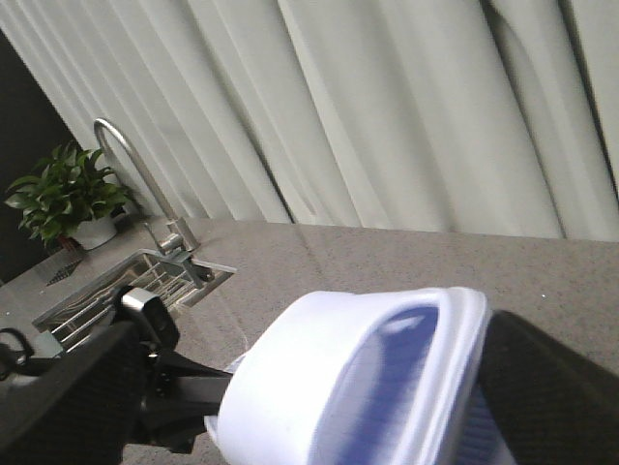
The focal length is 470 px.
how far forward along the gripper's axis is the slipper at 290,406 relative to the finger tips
Around 11 mm
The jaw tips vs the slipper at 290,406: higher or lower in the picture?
Higher
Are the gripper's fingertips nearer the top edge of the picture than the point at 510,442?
Yes
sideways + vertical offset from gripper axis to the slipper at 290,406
Left by 7 mm, down by 27 mm
